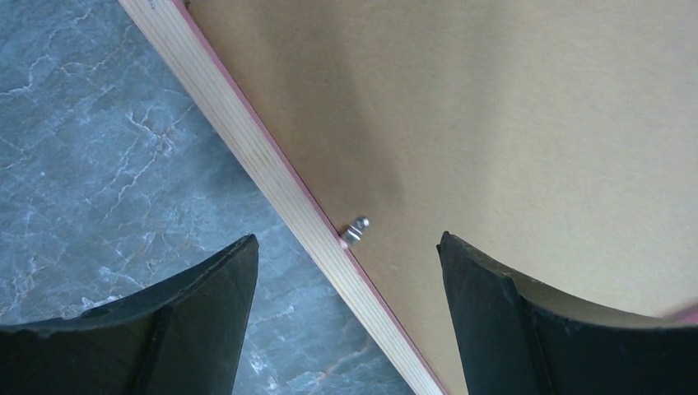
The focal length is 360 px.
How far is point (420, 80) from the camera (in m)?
0.157
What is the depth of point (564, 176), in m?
0.189
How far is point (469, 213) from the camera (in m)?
0.193
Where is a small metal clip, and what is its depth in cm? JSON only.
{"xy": [355, 230], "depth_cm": 18.2}
